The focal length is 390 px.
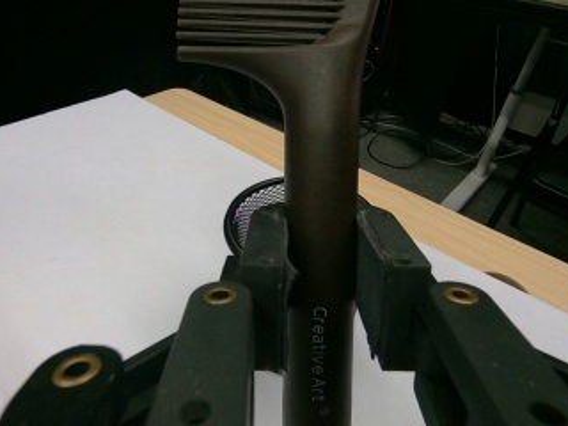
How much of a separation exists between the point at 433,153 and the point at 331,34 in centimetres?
179.9

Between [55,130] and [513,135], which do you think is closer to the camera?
[55,130]

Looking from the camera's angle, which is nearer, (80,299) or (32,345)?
(32,345)

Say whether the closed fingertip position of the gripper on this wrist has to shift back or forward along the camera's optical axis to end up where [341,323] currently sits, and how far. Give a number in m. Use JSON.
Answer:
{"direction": "back", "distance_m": 0.028}

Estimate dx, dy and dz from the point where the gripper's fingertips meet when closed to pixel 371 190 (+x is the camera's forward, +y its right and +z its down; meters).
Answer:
(0.327, 0.090, -0.032)

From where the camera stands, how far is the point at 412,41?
5.279 feet

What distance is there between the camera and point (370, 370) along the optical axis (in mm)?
253

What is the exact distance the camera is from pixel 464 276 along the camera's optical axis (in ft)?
1.049

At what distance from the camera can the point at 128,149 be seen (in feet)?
1.455

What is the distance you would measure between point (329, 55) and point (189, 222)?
0.302 metres

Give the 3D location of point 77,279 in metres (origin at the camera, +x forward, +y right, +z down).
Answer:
(0.298, -0.160, 0.051)

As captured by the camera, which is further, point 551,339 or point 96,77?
point 96,77

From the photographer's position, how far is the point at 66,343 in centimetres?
25.8

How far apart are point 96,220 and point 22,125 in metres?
0.223

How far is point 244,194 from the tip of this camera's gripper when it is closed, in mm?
126

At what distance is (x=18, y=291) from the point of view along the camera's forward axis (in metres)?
0.287

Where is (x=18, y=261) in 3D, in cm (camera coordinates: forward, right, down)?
(30.9, -21.3, 3.9)

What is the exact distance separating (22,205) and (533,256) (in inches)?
19.40

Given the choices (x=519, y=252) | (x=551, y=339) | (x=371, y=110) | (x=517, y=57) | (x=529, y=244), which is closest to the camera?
(x=551, y=339)

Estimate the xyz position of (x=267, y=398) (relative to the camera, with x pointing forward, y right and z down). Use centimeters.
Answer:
(23.6, -1.0, 11.4)

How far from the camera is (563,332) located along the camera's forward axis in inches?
11.05

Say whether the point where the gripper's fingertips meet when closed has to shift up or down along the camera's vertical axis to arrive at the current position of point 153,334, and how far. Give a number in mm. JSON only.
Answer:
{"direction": "down", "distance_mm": 78}

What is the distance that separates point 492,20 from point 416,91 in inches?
14.77

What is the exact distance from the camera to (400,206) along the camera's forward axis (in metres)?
0.423

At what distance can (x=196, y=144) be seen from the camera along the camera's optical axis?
1.514ft

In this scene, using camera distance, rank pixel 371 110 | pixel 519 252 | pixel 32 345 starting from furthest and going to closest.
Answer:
pixel 371 110 > pixel 519 252 > pixel 32 345

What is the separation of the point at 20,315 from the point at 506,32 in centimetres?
167.4
